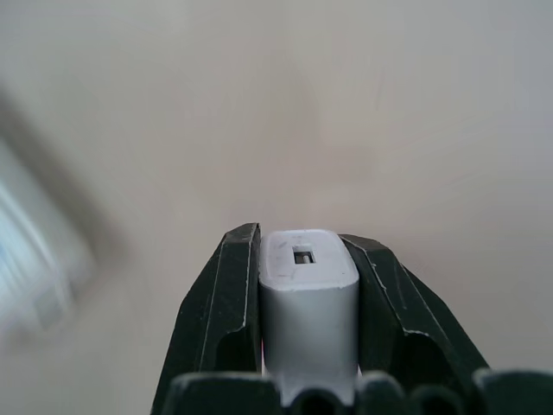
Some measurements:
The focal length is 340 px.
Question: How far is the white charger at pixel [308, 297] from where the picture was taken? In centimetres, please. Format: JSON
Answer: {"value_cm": 7.0}

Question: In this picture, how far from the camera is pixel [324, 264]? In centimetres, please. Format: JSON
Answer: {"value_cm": 7.7}

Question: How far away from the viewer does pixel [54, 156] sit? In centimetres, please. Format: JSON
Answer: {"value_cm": 15.3}

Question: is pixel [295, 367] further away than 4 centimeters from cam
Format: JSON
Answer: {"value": true}

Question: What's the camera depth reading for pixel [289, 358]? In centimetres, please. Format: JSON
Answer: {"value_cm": 7.5}

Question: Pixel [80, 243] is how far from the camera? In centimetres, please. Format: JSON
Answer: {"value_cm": 14.6}

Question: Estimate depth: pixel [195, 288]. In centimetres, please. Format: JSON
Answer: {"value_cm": 6.7}

